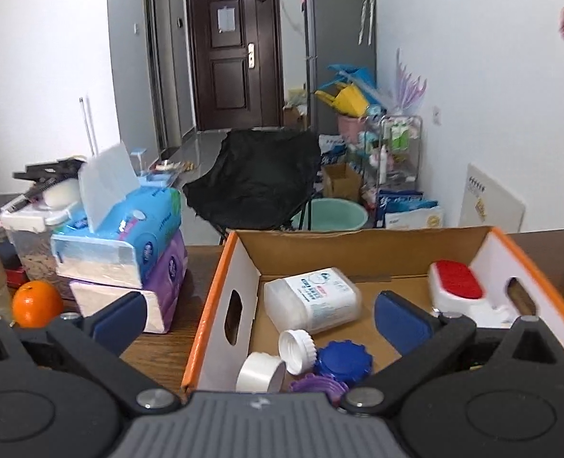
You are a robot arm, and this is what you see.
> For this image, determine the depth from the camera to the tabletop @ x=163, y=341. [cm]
35.6 cm
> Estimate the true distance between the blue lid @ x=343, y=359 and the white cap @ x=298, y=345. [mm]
44 mm
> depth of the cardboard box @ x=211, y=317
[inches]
11.4 in
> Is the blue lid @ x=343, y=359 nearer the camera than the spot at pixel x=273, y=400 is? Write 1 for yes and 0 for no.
0
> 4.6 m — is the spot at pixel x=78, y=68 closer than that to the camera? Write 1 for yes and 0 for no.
1
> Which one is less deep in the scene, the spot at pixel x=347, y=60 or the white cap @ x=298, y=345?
The white cap @ x=298, y=345
